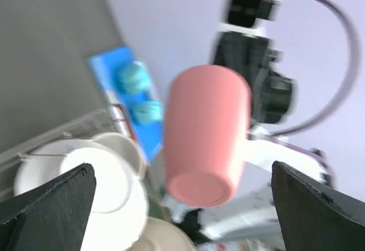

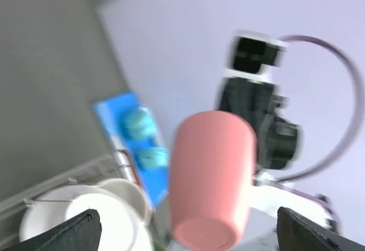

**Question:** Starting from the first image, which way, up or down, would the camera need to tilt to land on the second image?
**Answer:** up

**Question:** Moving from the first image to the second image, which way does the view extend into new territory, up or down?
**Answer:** up

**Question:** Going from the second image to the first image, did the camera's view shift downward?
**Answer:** yes

